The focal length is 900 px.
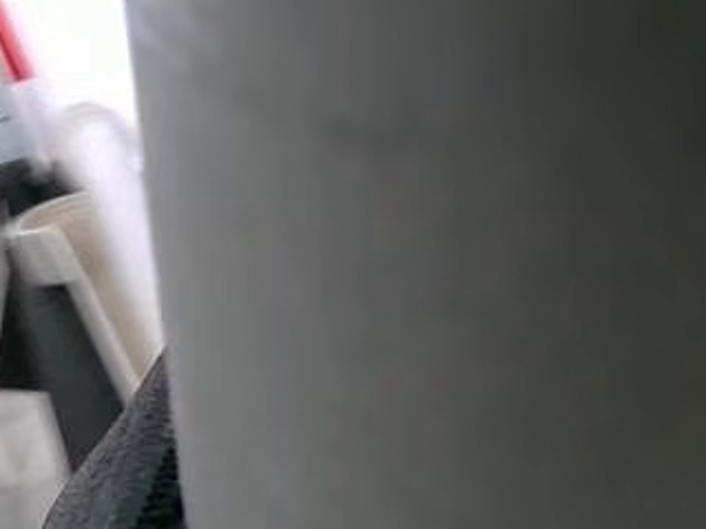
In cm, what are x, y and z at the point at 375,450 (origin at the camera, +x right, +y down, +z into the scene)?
(0.1, 1.1, 5.2)

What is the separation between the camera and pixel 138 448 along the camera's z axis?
67 mm

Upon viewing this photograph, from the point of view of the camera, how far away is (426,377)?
49 mm

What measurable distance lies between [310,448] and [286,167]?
0.02 metres

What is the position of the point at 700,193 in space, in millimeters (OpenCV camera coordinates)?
(16, -3, 42)

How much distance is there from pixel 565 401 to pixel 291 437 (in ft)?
0.06

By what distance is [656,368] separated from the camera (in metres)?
0.05

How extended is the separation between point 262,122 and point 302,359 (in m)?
0.01

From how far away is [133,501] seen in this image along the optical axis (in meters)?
0.06

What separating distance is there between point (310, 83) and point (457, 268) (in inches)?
0.47

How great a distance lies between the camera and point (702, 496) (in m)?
0.05

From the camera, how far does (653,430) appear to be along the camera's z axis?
0.05m

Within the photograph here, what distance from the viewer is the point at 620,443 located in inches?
1.93

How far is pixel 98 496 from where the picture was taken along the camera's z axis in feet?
0.21

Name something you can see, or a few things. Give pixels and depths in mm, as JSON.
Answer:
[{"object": "leg", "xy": [552, 218], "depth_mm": 44}]
